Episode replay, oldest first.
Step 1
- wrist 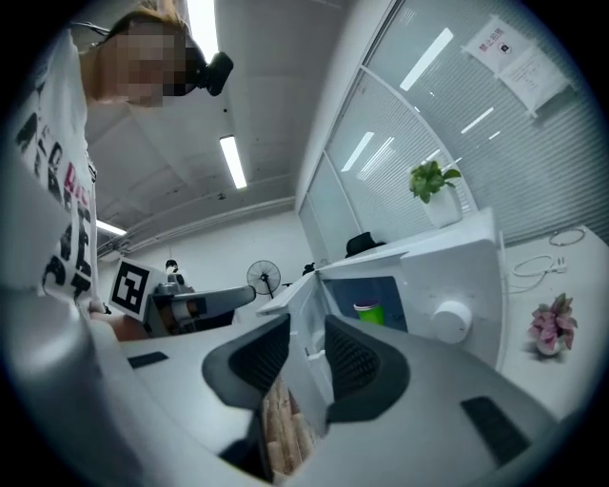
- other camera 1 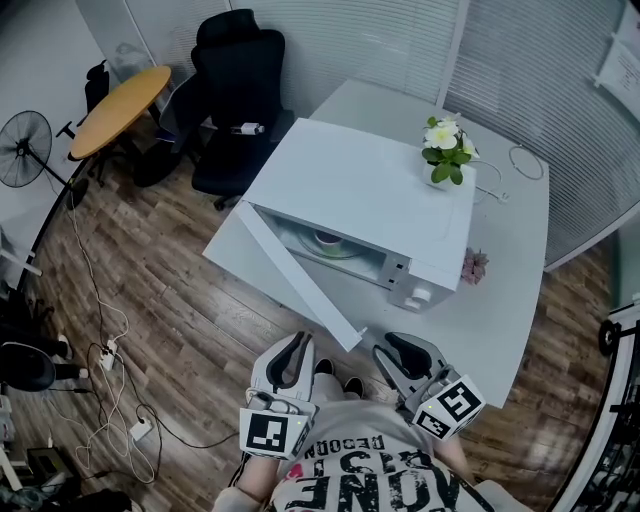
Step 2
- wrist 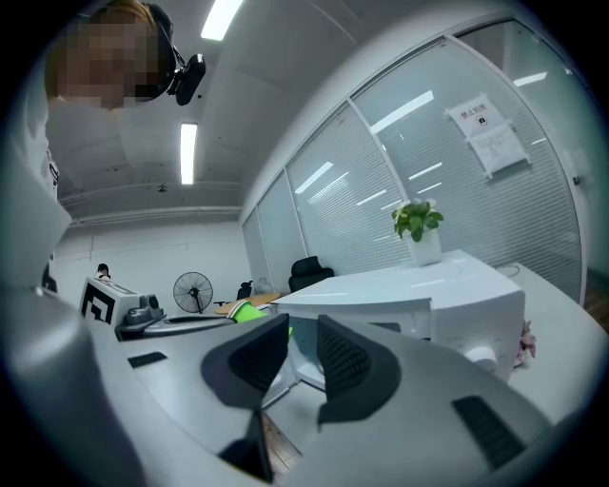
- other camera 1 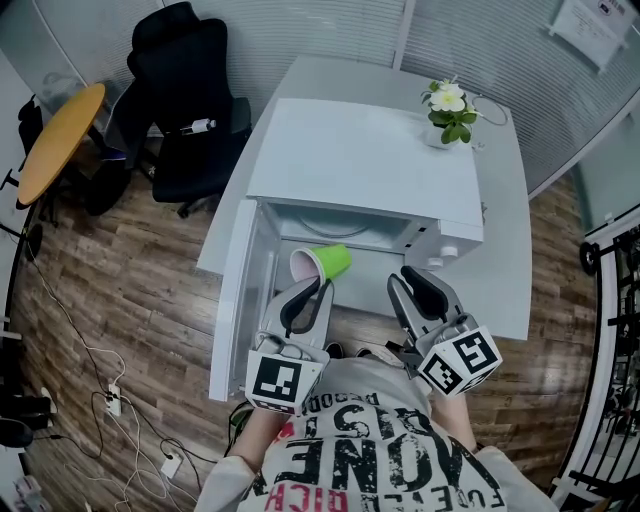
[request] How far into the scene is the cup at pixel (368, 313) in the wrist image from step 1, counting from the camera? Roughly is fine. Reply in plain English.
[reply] The camera is 0.3 meters from the cup at pixel (368, 313) in the wrist image from step 1.
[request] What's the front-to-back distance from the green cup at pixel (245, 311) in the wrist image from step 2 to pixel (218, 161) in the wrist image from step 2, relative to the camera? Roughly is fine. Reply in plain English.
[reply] My estimate is 2.3 meters.
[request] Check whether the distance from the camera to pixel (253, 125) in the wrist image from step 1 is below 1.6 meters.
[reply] No.
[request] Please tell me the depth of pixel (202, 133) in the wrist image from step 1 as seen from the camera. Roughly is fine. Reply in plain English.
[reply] About 1.8 meters.
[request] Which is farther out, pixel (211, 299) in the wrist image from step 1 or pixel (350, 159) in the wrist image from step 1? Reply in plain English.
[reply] Pixel (350, 159) in the wrist image from step 1.
